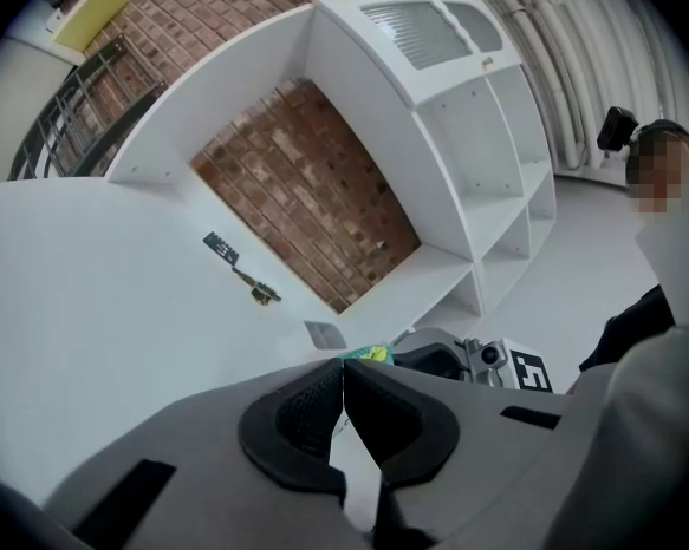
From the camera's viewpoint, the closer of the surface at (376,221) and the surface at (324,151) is the surface at (324,151).
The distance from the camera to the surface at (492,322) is 0.617 metres.
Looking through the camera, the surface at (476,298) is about 0.519 metres away.
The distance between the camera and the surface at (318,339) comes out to 0.406 metres.
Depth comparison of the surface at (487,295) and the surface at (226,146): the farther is the surface at (487,295).
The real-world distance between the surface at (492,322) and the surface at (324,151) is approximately 0.914 metres.
